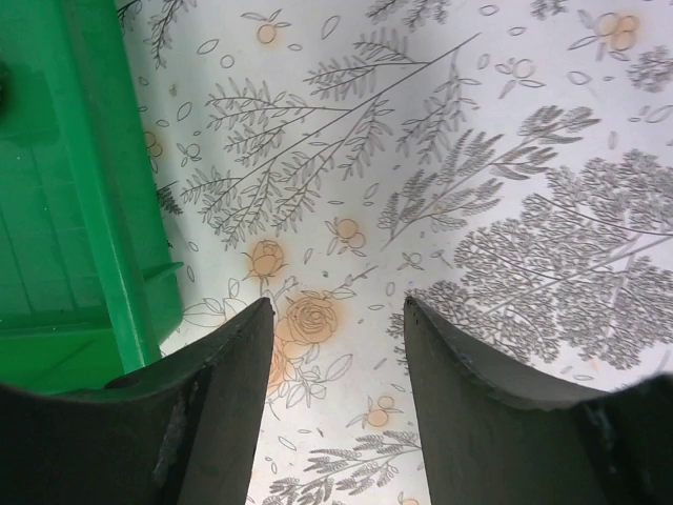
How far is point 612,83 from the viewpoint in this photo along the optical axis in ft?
0.583

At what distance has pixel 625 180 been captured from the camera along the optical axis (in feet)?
0.611

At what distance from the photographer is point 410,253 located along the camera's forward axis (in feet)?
0.669

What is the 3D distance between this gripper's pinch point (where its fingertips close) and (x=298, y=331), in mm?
76

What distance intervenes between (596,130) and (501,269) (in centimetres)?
7.5

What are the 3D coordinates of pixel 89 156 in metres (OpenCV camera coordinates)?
(-0.090, -0.036, 0.147)

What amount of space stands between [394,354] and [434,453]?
0.114 meters

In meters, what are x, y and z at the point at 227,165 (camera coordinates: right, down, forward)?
(-0.056, -0.045, 0.203)

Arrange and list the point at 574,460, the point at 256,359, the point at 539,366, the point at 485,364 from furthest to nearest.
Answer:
the point at 539,366, the point at 256,359, the point at 485,364, the point at 574,460

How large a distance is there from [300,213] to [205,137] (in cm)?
5.9

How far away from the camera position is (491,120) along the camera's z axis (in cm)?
18.6

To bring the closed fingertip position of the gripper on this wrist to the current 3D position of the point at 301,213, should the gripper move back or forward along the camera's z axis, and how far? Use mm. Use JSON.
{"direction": "forward", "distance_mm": 56}

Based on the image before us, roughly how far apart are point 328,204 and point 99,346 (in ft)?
0.455

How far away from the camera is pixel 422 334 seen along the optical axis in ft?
0.388

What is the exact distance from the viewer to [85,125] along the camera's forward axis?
14.5cm

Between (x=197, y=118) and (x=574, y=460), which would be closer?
(x=574, y=460)

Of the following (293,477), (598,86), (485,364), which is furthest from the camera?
(293,477)

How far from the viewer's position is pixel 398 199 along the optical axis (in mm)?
199

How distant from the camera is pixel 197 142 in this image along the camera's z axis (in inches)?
7.95

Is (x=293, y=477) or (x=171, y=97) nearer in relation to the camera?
(x=171, y=97)

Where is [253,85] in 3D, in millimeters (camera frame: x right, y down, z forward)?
(-41, -81, 193)

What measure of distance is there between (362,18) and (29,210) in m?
0.196

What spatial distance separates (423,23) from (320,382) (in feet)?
0.602

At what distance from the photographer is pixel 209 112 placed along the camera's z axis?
0.198m

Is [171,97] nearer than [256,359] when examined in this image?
No

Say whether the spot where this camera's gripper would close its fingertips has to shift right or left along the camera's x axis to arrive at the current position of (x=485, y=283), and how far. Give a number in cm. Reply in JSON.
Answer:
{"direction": "right", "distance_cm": 7.3}

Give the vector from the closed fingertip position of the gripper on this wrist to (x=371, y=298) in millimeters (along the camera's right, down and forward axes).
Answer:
(18, 2, 62)
